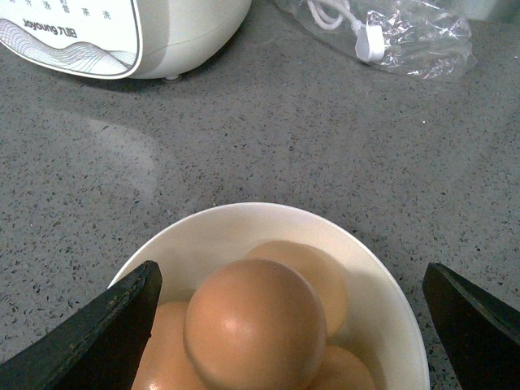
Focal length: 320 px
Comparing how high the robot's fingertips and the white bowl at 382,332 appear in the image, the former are higher.
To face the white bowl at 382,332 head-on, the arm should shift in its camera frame down.
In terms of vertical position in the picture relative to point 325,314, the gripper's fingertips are further up.
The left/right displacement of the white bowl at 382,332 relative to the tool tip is 1.6 inches right.
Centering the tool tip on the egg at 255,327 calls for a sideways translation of 0.4 inches left.
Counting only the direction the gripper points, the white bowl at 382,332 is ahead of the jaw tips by 0.3 inches.
